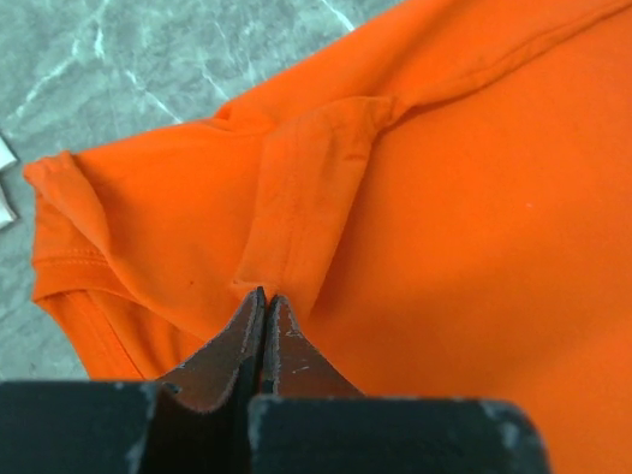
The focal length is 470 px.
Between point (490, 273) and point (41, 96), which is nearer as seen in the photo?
point (490, 273)

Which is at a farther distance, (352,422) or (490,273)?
(490,273)

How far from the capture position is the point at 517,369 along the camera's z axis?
0.26 meters

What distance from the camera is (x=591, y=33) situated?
29.8cm

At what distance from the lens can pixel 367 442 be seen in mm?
31

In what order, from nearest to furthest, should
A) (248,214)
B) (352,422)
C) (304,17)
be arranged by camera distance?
(352,422) → (248,214) → (304,17)

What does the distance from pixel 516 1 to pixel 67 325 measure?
33.0 cm

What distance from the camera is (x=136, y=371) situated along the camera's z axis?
254 mm

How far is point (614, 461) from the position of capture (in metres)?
0.25

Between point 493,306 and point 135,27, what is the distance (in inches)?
11.05

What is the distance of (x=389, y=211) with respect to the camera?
274mm

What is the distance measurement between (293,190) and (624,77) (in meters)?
0.22

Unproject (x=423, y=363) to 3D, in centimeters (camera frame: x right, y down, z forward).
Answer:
(5.8, 6.9, 25.8)

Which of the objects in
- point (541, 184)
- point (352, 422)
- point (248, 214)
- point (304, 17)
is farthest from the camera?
point (304, 17)

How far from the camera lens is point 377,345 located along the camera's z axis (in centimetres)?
25.9

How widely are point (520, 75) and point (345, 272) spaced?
161mm

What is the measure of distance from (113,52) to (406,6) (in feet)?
0.61

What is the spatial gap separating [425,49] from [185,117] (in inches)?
5.91

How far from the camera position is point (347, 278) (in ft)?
0.87

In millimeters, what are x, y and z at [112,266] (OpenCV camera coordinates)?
(-104, 15, 234)

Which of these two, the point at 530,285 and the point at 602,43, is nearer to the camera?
the point at 530,285

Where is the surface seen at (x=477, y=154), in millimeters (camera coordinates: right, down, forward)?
(95, -48, 283)

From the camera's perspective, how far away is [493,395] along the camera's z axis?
256mm
